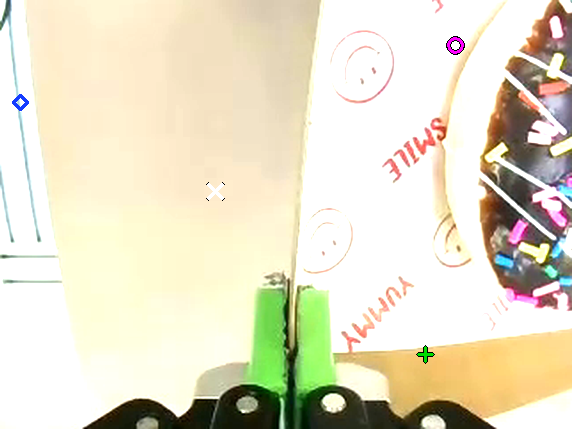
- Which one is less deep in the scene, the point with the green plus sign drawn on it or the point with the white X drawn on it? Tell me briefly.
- Going with the point with the green plus sign drawn on it.
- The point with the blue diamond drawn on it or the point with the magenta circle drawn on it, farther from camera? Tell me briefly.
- The point with the blue diamond drawn on it is deeper.
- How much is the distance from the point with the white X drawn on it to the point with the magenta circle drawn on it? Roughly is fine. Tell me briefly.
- About 0.32 m, straight-line.
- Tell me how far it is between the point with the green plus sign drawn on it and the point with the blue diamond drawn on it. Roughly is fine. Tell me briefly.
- ~0.51 m
